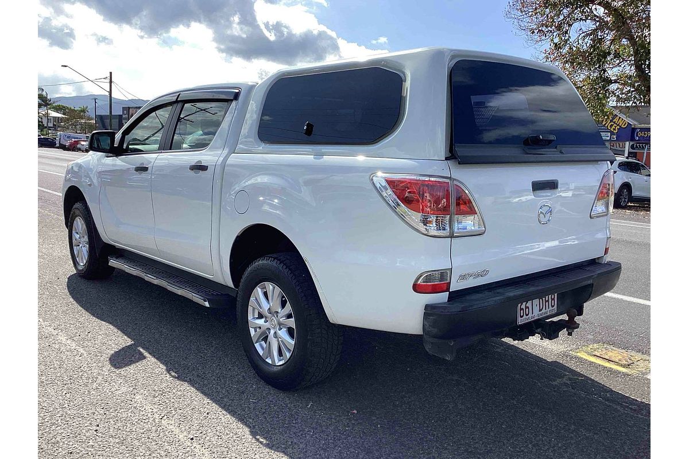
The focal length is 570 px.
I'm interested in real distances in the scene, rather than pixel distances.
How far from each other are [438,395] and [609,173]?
5.96ft

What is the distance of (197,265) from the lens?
423cm

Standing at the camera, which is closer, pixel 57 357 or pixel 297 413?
pixel 297 413

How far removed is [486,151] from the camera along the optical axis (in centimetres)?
301

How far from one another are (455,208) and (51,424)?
7.93ft

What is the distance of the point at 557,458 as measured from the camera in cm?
282

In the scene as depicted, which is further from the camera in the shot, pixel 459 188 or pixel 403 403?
pixel 403 403

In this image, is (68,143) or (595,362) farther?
(68,143)

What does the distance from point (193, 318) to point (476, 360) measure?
2.33m

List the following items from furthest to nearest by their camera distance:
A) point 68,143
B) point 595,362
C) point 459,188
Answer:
point 68,143 → point 595,362 → point 459,188

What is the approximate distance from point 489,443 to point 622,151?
94.9ft

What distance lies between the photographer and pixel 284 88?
3.79m

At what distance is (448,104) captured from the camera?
2977 millimetres

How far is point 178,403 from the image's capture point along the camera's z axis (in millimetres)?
3309

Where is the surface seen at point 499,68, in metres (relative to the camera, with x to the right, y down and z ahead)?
(0.92, -0.96, 3.40)

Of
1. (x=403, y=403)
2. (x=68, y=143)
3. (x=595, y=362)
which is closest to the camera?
(x=403, y=403)

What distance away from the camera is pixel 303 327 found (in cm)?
323

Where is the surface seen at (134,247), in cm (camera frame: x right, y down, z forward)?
(-185, 16, 502)

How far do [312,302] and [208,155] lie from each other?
147cm

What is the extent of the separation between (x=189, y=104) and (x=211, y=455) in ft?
9.08

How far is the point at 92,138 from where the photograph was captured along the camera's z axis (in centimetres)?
519

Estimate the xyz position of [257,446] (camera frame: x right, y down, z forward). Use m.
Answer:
(-0.44, 1.10, 2.89)

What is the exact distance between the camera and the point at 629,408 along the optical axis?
3377 mm
